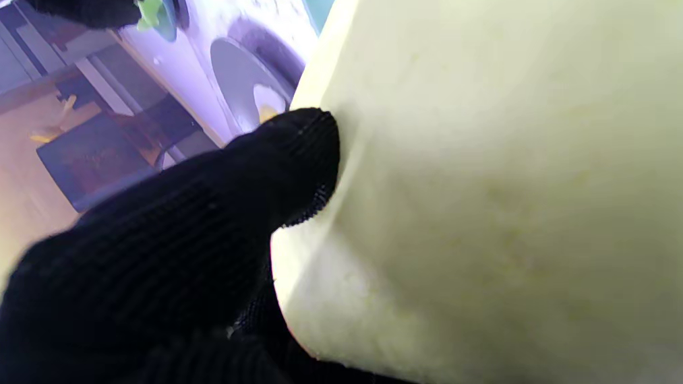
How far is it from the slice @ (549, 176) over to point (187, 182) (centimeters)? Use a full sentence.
Taking depth into account, the slice @ (549, 176) and point (187, 182) are 6.6 centimetres apart.
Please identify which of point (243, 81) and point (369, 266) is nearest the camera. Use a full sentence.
The nearer to the camera, of point (243, 81) and point (369, 266), is point (369, 266).
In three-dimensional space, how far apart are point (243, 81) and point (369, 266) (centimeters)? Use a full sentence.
Measured in 3D, the distance from point (243, 81) to point (369, 266) is 28.3 centimetres.
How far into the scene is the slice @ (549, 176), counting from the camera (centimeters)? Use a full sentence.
The slice @ (549, 176) appears at a camera distance of 6.8 centimetres.
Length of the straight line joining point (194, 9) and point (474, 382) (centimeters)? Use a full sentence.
Going straight from point (194, 9) to point (474, 382) covers 40.9 centimetres.
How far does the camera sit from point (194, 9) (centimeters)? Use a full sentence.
In camera coordinates, point (194, 9) has a depth of 37.4 centimetres.
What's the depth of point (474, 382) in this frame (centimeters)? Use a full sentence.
Measured from the camera, point (474, 382) is 8.5 centimetres away.
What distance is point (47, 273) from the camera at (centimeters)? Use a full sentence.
The distance between the lens and point (47, 273) is 5.0 centimetres.
